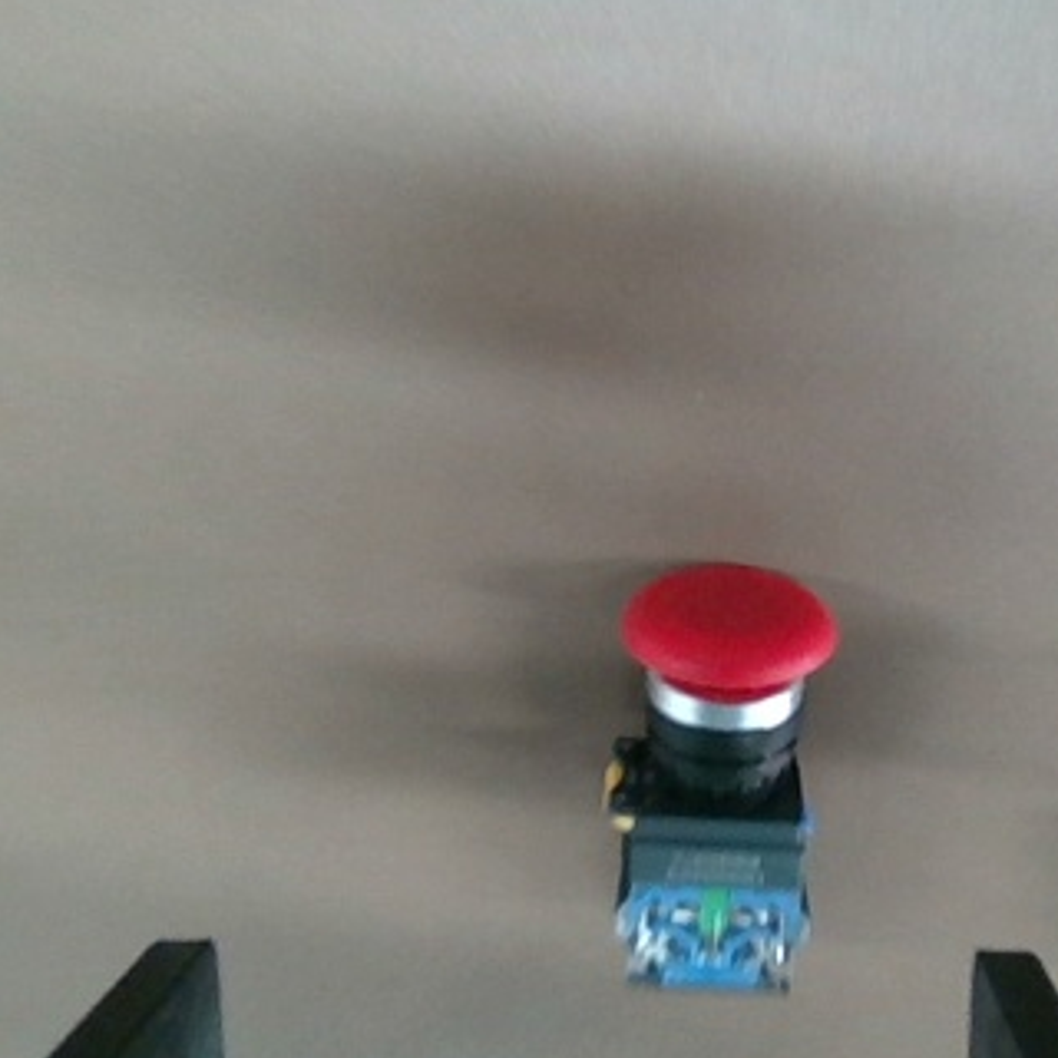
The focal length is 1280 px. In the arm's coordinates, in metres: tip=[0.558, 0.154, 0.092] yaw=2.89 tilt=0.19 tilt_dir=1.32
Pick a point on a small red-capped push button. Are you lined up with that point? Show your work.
Small red-capped push button: pixel (719, 772)
Spot straight below the gripper: (633, 667)
Gap right in the image ≈ 0.017 m
Gap up in the image ≈ -0.008 m
Image right, in the arm's axes = (cos(yaw), sin(yaw)) = (cos(2.89), sin(2.89)) = (-0.969, 0.249)
Image up, in the arm's axes = (-sin(yaw), cos(yaw)) = (-0.249, -0.969)
Move = gap right * image right + gap up * image up = 0.017 * (-0.969, 0.249) + (-0.008) * (-0.249, -0.969) = (-0.014, 0.012) m
Goal = tip + move = (0.558, 0.154) + (-0.014, 0.012) = (0.544, 0.166) m
Distance to move = sqrt((-0.014)^2 + 0.012^2) = 0.018 m
Lined up (within 0.02 m)? 0.018 < 0.02, so yes
